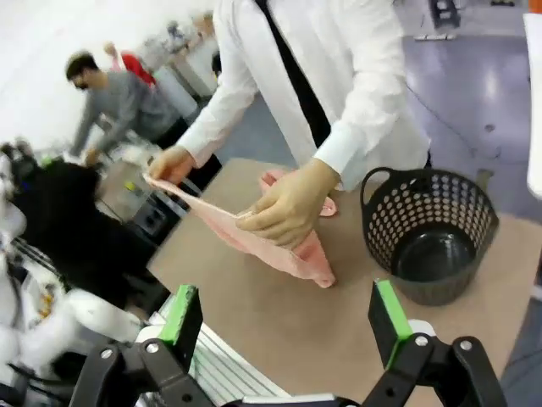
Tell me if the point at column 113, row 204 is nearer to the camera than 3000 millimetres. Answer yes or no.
yes
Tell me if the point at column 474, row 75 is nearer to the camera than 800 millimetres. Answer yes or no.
no
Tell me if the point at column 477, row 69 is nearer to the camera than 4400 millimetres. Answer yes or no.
yes
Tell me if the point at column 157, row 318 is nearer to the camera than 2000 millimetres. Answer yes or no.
yes
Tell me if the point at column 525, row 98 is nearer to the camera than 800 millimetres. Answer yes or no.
no
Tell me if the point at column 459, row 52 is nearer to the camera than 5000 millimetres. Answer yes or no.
yes
